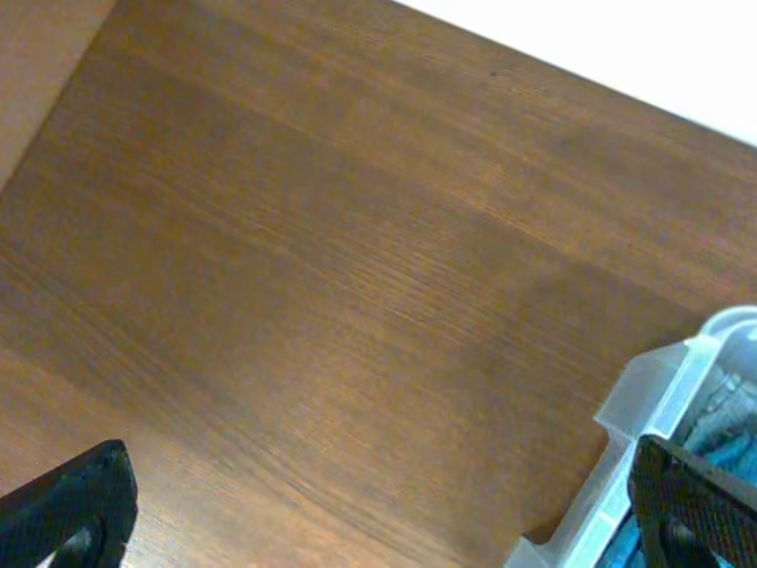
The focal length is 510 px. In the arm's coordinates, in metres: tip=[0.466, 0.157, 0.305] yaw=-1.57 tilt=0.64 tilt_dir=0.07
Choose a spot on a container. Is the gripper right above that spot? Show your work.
Container: pixel (751, 341)
Going straight down, the gripper lands at: (405, 401)
Gap right in the image ≈ 0.200 m
Gap up in the image ≈ 0.040 m
Image right, in the arm's axes = (cos(yaw), sin(yaw)) = (cos(-1.57), sin(-1.57)) = (0.001, -1.000)
Image up, in the arm's axes = (-sin(yaw), cos(yaw)) = (1.000, 0.001)
Move = gap right × image right + gap up × image up = 0.200 × (0.001, -1.000) + 0.040 × (1.000, 0.001) = (0.040, -0.200) m
Target = tip + move = (0.466, 0.157) + (0.040, -0.200) = (0.506, -0.043) m
Distance to move = √(0.040² + (-0.200)²) = 0.204 m
Lined up (within 0.02 m)? 0.204 ≥ 0.02, so no
